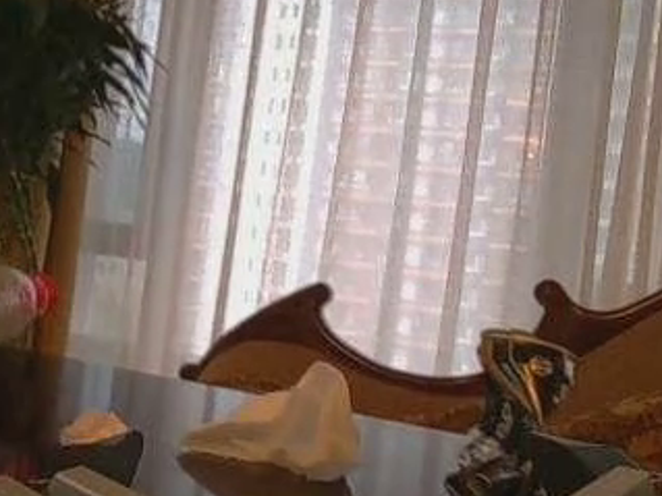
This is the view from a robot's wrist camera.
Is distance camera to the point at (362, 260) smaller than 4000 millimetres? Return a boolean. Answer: True
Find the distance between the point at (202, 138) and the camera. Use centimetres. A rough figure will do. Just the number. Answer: 282
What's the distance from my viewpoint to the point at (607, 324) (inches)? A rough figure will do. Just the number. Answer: 71
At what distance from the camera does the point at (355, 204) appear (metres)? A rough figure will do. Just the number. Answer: 2.63
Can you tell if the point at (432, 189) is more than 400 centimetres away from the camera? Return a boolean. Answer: False
